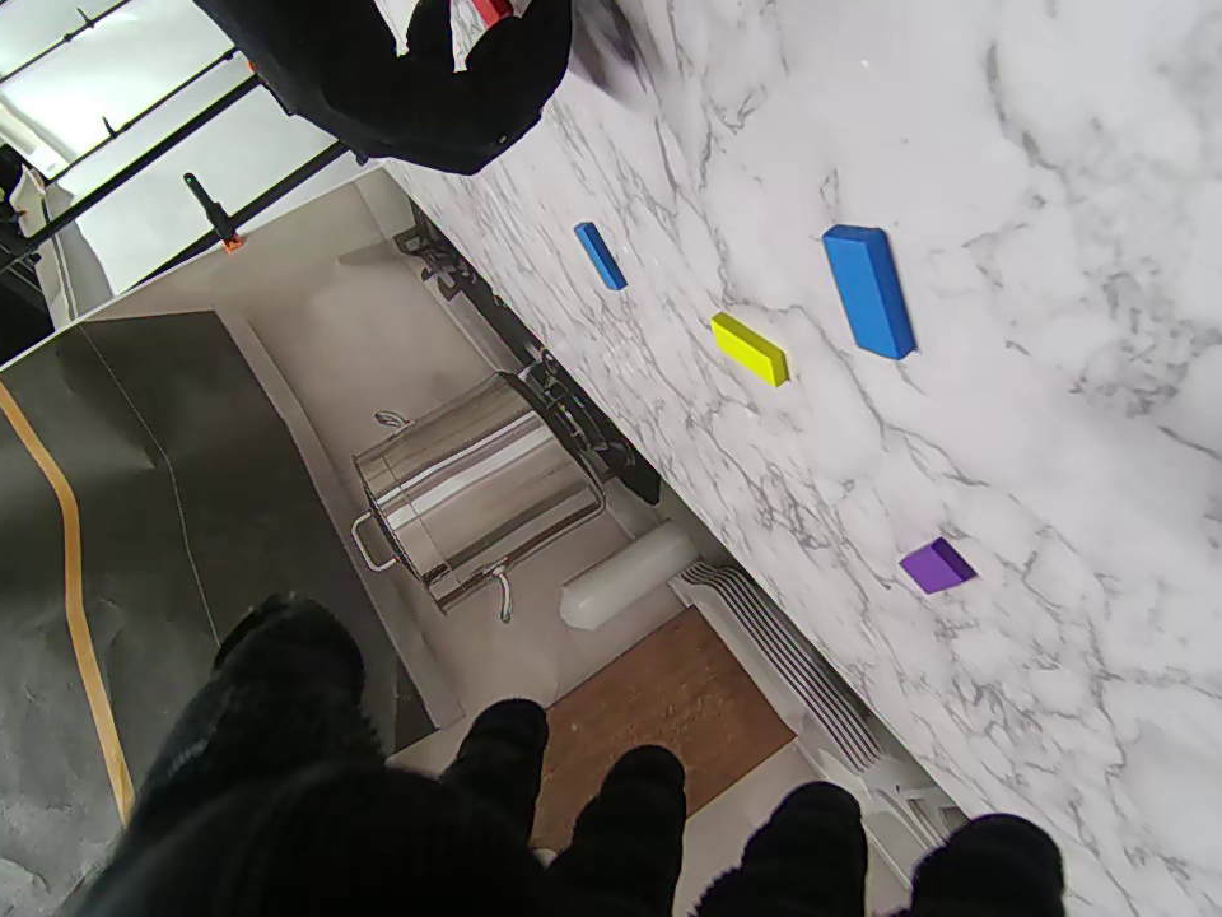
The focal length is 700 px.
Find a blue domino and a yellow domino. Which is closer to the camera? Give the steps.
Blue domino: at (857, 246), depth ≈ 20.3 cm
Yellow domino: at (738, 339), depth ≈ 32.4 cm
Depths: 20.3 < 32.4
Closer to the camera: blue domino
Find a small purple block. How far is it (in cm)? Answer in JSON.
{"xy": [936, 564], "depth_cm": 30.2}
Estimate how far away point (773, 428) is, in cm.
38.1
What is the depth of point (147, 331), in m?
1.04
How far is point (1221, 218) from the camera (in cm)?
12.0
